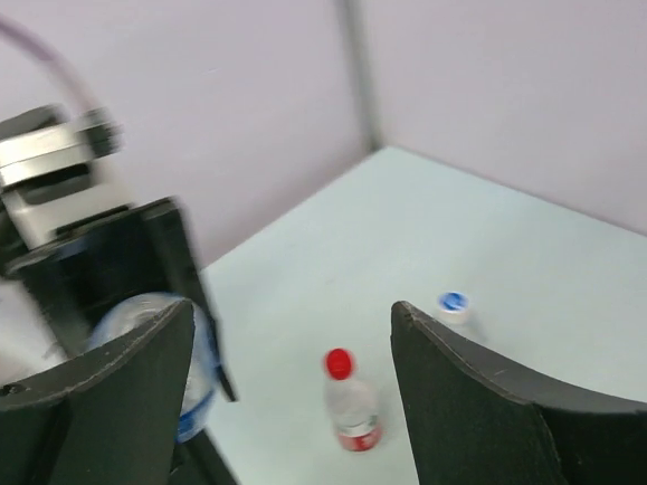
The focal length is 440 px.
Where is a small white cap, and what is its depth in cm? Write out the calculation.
Position in the image: (452, 302)
Endpoints: (453, 292), (453, 324)
Apparent size = 324 - 292 = 32 px
Actual size ~ 3.3 cm
Depth = focal length * actual size / apparent size = 440 * 3.3 / 32 = 45.4 cm
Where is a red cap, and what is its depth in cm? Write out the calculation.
Position in the image: (338, 362)
Endpoints: (339, 349), (339, 379)
Apparent size = 379 - 349 = 30 px
Actual size ~ 3.2 cm
Depth = focal length * actual size / apparent size = 440 * 3.2 / 30 = 46.9 cm
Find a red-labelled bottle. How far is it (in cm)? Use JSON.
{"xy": [350, 397], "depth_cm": 48.1}
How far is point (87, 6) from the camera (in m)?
0.657
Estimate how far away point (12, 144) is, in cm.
21.2
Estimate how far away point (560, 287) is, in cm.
64.6
